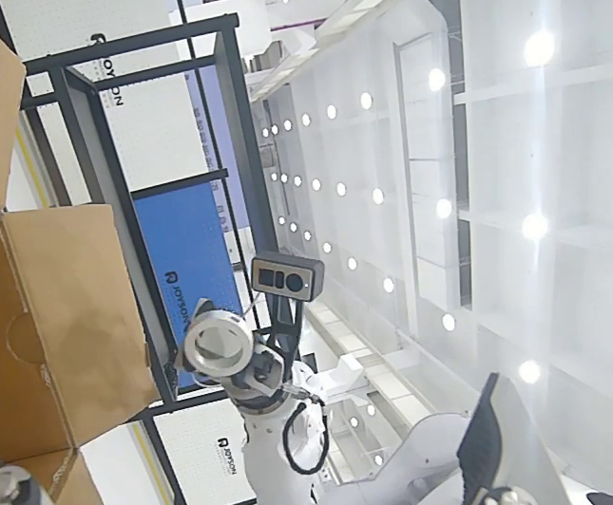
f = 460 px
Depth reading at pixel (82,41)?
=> 2.70 m
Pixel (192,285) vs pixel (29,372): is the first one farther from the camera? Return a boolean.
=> true
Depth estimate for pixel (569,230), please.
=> 5.28 m
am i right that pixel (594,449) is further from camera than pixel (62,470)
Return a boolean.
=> true
